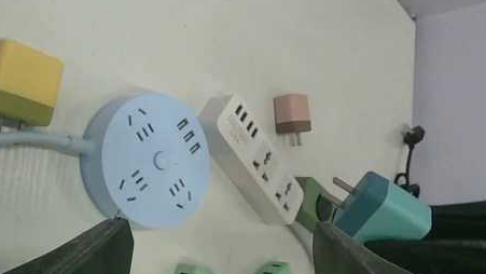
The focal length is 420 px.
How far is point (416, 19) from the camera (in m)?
0.916
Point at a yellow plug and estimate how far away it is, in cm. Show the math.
Pixel: (22, 77)
Edge pixels: (11, 117), (29, 48)
Span in pixels = √((29 − 11)² + (117 − 48)²) = 71 px
Real span ≈ 4.4 cm
Depth = focal length × real span ÷ span in pixels = 420 × 4.4 ÷ 71 = 26.0 cm
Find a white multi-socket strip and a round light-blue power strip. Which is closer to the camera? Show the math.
White multi-socket strip: pixel (243, 150), depth ≈ 40.6 cm
Round light-blue power strip: pixel (147, 170), depth ≈ 32.4 cm
Compare the depths: 32.4 < 40.6
Closer to the camera: round light-blue power strip
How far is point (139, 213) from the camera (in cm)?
31.8
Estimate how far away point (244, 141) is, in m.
0.407
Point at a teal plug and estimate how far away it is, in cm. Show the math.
Pixel: (378, 211)
Edge pixels: (338, 209), (423, 203)
Span in pixels = √((423 − 338)² + (209 − 203)²) = 85 px
Real span ≈ 5.0 cm
Depth = focal length × real span ÷ span in pixels = 420 × 5.0 ÷ 85 = 24.7 cm
